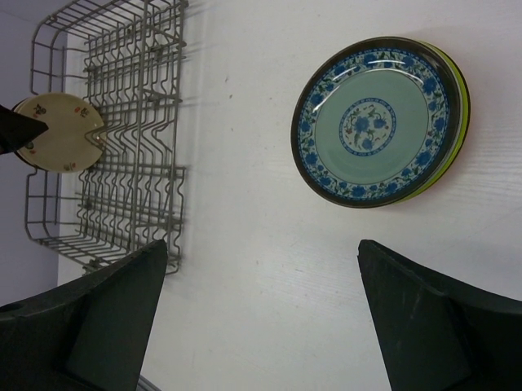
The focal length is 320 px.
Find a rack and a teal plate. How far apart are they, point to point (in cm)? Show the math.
Rack: pixel (126, 203), depth ~ 59.8 cm
Teal plate: pixel (376, 121), depth ~ 28.6 cm
Gap across the image ~ 36.8 cm
Depth gap = 59.8 - 28.6 = 31.2 cm
Distance = sqrt(gap across the image**2 + depth gap**2) = sqrt(36.8**2 + 31.2**2) = 48.2 cm
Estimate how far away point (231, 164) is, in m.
0.446
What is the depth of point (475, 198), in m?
0.273
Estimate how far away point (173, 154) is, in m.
0.514
